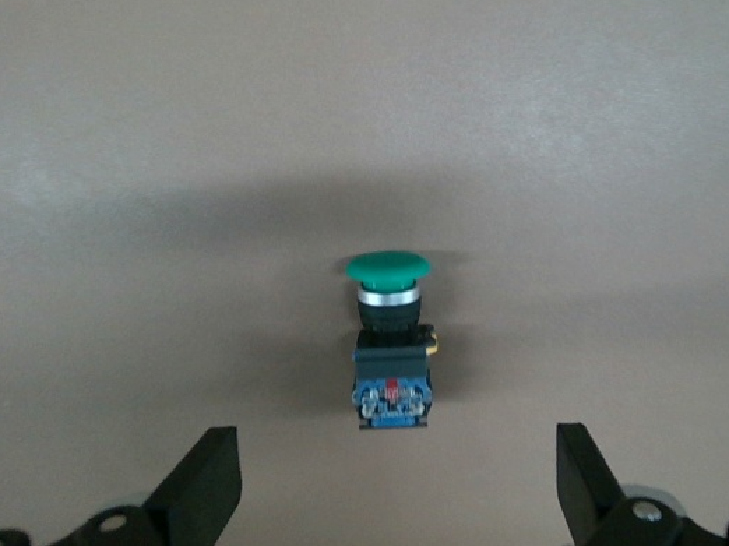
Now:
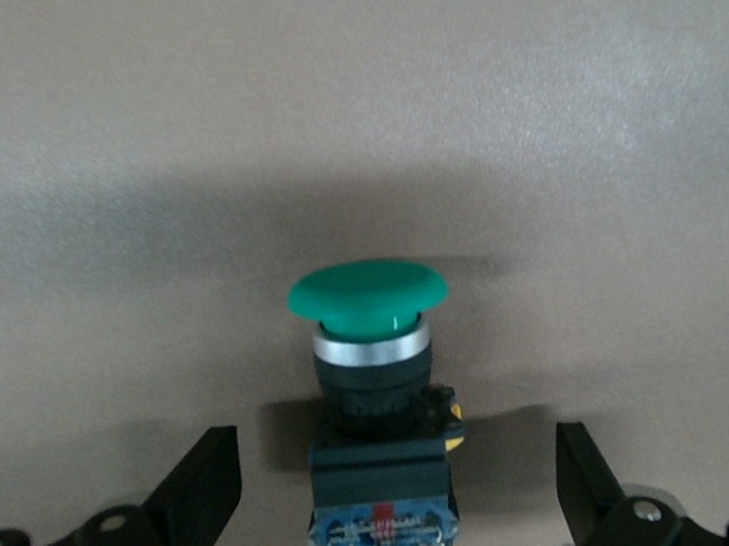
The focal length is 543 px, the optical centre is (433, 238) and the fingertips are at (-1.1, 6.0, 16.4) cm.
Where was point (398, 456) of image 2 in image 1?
[400, 355]
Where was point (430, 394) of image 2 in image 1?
[419, 326]
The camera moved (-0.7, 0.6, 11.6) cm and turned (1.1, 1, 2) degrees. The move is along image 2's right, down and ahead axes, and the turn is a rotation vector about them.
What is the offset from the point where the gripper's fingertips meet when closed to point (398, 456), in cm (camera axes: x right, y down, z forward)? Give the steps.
Same point in image 1: (400, 355)
Lens distortion: small
Corrected for the turn = (400, 355) rotated by (-1.1, -1, -2) degrees = (395, 367)
Shift in y = 367 - 456 = -89 px
Pixels from centre = 367 - 238 = 129 px
Depth = (focal length · move down - pixels from centre · move ahead) / shift = (543 · 0.6 - 129 · 11.6) / (-89) = (325.8 - 1496.4) / (-89) = -1170.6 / (-89) = 13.2 cm
Right of the camera = (x - centre x) · depth / focal length = (398 - 433) · 13.2 / 543 = -0.9 cm
Down from the camera = (y - centre y) · depth / focal length = (456 - 238) · 13.2 / 543 = 5.3 cm
From the fingertips = (right, down, depth) - fingertips = (-0.9, 5.3, 13.2) - (-1.1, 6.0, 16.4) = (0.2, -0.7, -3.2) cm
Is that point where the fingertips would close? maybe
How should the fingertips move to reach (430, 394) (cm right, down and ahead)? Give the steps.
Same point in image 1: (419, 326)
Lens distortion: small
Corrected for the turn = (419, 326) rotated by (-1.1, -1, -2) degrees = (413, 337)
Shift in y = 337 - 394 = -57 px
Pixels from centre = 337 - 238 = 99 px
Depth = (focal length · move down - pixels from centre · move ahead) / shift = (543 · 0.6 - 99 · 11.6) / (-57) = (325.8 - 1148.4) / (-57) = -822.6 / (-57) = 14.4 cm
Right of the camera = (x - centre x) · depth / focal length = (430 - 433) · 14.4 / 543 = -0.1 cm
Down from the camera = (y - centre y) · depth / focal length = (394 - 238) · 14.4 / 543 = 4.1 cm
From the fingertips = (right, down, depth) - fingertips = (-0.1, 4.1, 14.4) - (-1.1, 6.0, 16.4) = (1.0, -1.9, -2.0) cm
Is that point where the fingertips would close? no
